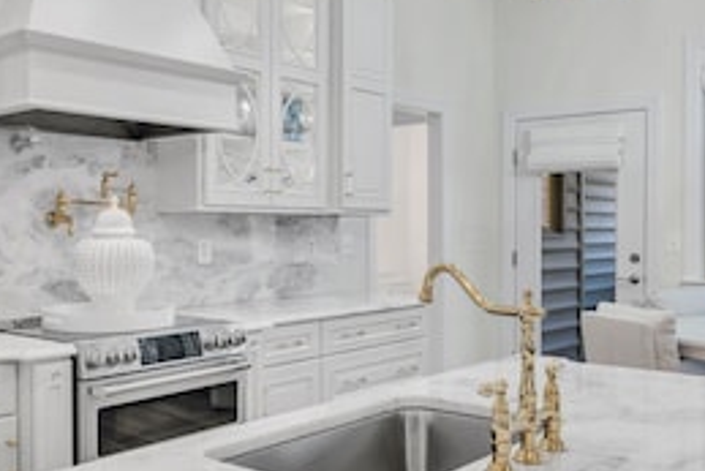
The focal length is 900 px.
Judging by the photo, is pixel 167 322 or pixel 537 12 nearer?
pixel 167 322

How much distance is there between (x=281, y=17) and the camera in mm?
4073

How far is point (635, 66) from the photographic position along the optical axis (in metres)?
5.78

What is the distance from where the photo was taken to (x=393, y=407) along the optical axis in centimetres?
191

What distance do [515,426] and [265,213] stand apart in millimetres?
2664

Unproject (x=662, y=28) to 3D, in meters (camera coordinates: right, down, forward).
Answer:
(1.87, -1.26, 5.68)

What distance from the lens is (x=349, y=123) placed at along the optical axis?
4.38 metres

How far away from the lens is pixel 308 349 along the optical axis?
3.80m

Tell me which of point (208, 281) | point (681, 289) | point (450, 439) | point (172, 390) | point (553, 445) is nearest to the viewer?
point (553, 445)

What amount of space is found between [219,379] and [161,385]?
298mm

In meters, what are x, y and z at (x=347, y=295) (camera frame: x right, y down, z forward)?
(-0.04, 0.33, 4.94)

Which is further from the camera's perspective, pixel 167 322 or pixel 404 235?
pixel 404 235

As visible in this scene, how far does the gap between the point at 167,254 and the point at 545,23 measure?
3.40 metres

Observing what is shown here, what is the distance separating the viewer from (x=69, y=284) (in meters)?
3.43

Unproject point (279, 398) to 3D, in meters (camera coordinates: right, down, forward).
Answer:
(-0.31, 0.66, 3.63)

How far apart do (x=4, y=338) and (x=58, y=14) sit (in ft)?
3.49

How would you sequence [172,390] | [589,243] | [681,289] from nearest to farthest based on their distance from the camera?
[172,390], [681,289], [589,243]

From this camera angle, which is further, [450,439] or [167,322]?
[167,322]

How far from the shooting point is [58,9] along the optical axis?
2.85 meters

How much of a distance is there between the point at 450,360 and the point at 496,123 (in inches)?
67.3

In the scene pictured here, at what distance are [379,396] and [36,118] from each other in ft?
6.12

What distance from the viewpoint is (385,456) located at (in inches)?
75.1

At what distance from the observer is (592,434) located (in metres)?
1.68
